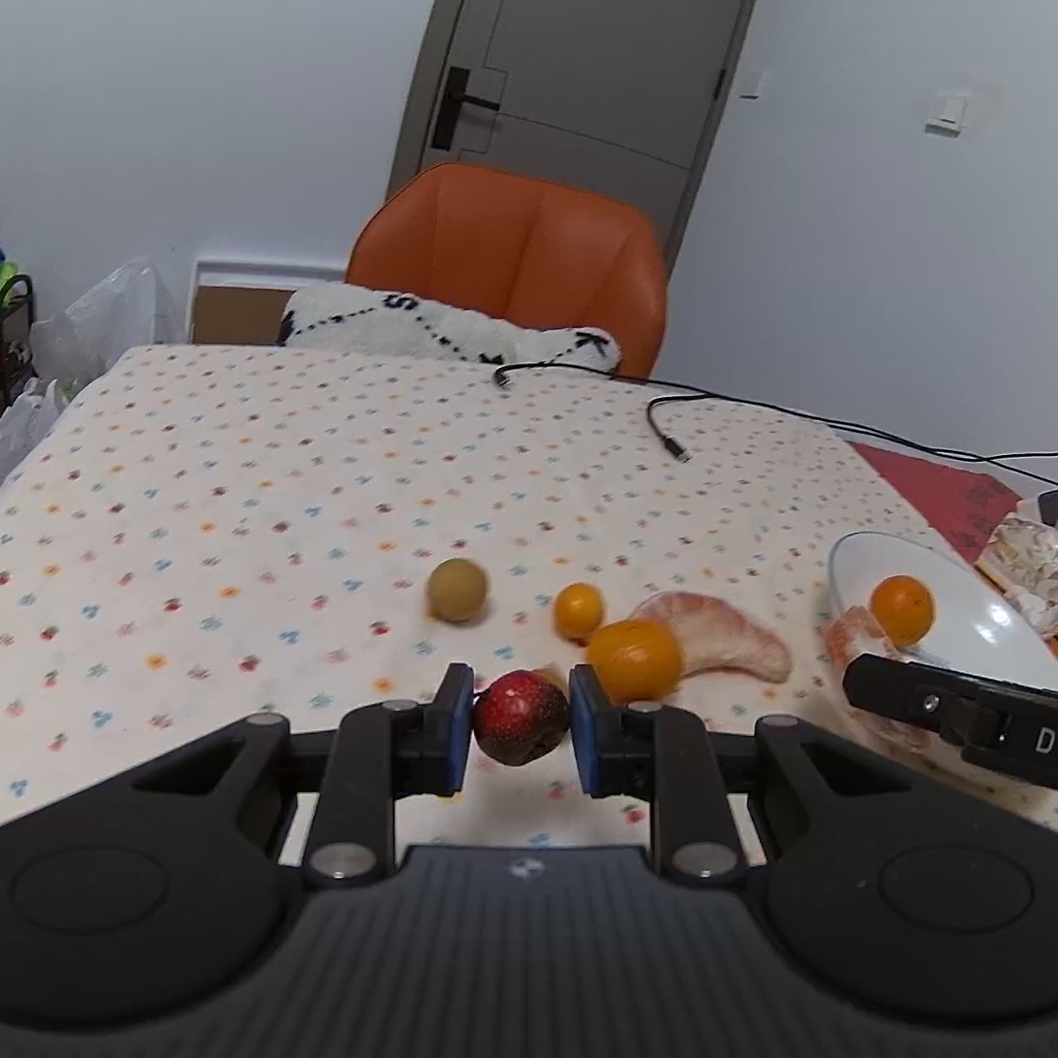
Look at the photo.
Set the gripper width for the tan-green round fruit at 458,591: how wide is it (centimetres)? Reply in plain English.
The tan-green round fruit at 458,591 is approximately 2.6 centimetres in width.
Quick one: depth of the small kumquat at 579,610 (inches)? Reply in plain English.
Along the camera's viewing axis, the small kumquat at 579,610 is 10.4 inches out.
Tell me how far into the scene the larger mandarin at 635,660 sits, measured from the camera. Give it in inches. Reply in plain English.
Along the camera's viewing axis, the larger mandarin at 635,660 is 9.1 inches out.
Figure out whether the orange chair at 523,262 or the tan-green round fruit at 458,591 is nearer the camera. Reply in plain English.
Comparing the tan-green round fruit at 458,591 with the orange chair at 523,262, the nearer to the camera is the tan-green round fruit.
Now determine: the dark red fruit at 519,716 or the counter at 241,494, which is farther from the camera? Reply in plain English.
Of the dark red fruit at 519,716 and the counter at 241,494, the camera is farther from the counter.
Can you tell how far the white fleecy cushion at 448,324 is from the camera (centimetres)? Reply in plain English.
The camera sees the white fleecy cushion at 448,324 at a depth of 81.6 centimetres.
